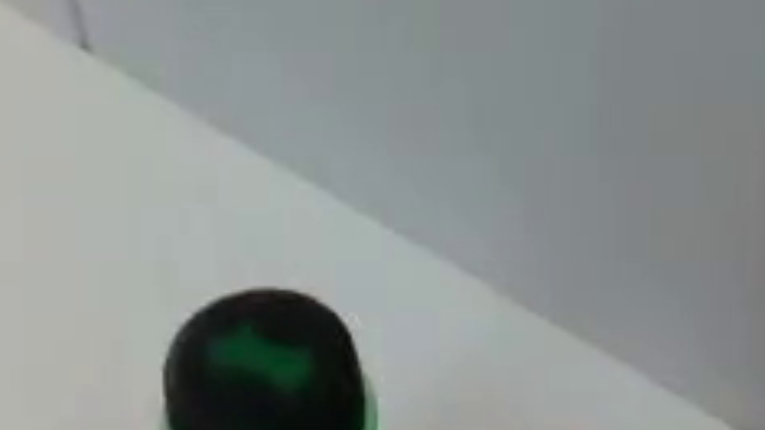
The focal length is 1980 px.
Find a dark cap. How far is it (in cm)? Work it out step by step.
Location: (265, 366)
Opposite edges: (168, 406), (362, 382)
Size in pixels = sqrt((362 - 168)**2 + (406 - 382)**2) = 195 px
Physical size ~ 2.9 cm
Distance = focal length * physical size / size in pixels = 1980 * 2.9 / 195 = 29.4 cm
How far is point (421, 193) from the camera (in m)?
0.586
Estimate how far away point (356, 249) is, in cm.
62.7
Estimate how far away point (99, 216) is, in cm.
64.1
